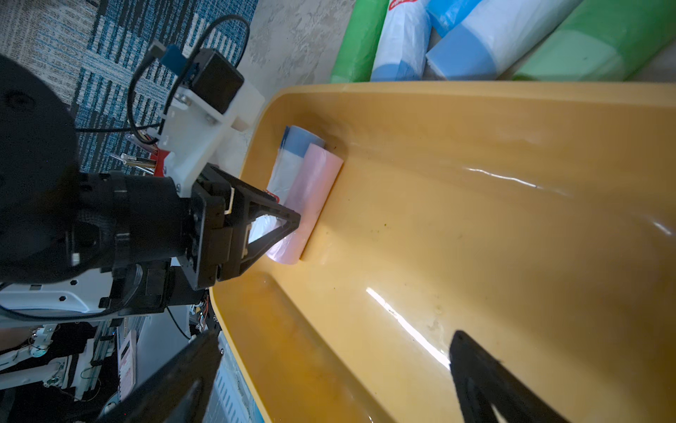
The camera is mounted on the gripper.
> What's the straight-line gap from fingertip to the green roll near (611, 34), in mm?
194 mm
